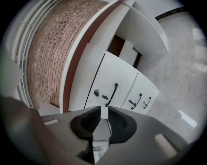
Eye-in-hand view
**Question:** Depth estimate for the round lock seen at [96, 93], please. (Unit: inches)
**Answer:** Roughly 7.1in.

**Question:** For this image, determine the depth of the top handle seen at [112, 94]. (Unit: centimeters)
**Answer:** Maybe 20.2cm.

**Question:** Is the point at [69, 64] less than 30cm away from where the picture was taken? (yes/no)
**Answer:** Yes

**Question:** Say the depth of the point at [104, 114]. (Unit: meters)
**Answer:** Maybe 0.245m.

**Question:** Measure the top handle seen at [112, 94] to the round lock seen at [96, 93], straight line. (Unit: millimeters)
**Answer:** Roughly 71mm.

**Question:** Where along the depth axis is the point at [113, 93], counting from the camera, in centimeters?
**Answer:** Roughly 20.0cm from the viewpoint.

